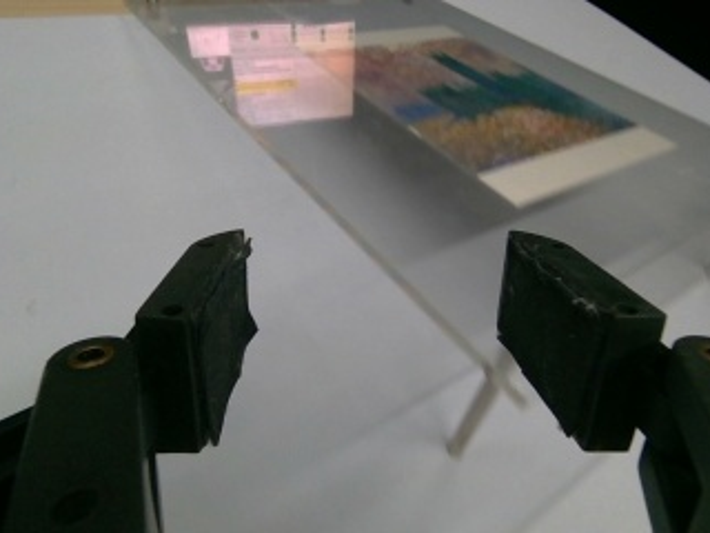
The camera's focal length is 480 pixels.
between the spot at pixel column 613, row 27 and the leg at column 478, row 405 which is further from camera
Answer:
the spot at pixel column 613, row 27
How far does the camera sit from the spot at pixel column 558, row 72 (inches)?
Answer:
16.8 in
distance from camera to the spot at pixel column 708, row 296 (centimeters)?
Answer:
28.0 cm
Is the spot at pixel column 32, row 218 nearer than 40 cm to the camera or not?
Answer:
yes
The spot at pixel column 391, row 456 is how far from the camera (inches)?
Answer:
6.8 in
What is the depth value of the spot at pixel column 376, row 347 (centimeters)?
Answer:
19.8 cm
